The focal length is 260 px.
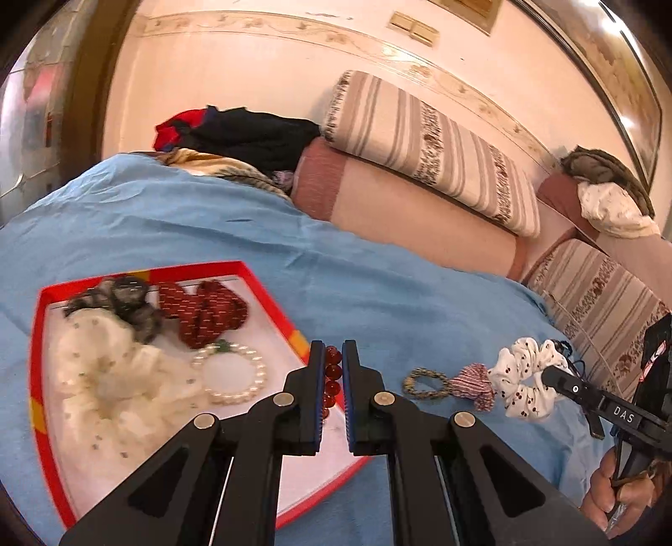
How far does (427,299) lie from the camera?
0.452 meters

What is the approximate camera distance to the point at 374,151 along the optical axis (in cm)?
53.4

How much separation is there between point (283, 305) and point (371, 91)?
0.583 m

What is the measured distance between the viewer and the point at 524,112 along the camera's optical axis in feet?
2.191

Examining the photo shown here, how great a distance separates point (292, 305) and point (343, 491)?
22.5cm

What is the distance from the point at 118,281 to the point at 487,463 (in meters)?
0.275

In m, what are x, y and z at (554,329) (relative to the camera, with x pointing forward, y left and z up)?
(0.563, -0.669, -0.148)

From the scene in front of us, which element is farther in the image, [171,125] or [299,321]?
[171,125]

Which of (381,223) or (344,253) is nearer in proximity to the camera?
(344,253)

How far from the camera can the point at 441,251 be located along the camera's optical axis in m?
0.677

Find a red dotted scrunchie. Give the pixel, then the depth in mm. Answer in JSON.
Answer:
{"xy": [201, 311], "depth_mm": 213}

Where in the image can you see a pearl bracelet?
(231,376)

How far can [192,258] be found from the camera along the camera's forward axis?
31.6cm

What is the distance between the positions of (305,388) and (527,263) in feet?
3.279

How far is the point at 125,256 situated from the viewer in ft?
0.855

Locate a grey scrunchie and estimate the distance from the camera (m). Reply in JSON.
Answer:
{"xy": [125, 298], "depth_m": 0.165}

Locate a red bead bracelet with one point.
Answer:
(331, 373)

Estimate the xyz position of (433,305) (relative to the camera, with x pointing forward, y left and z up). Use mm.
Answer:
(443, -179, -45)

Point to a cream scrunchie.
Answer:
(105, 378)

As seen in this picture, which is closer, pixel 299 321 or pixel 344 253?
pixel 299 321

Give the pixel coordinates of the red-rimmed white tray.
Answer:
(269, 294)

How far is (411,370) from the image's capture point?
30.4 centimetres

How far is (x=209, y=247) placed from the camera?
0.349m
